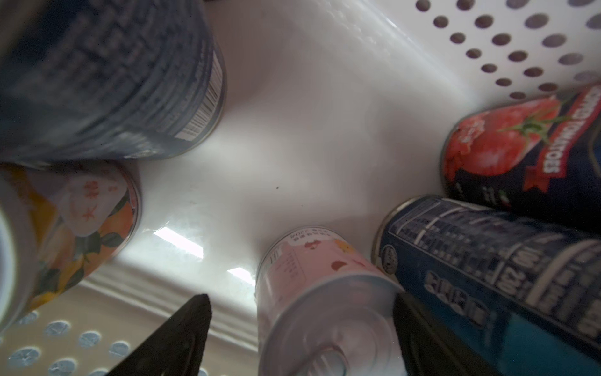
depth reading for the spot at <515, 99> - 15cm
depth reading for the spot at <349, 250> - 12cm
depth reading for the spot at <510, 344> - 7cm
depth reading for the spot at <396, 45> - 14cm
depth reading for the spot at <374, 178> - 15cm
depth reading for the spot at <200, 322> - 9cm
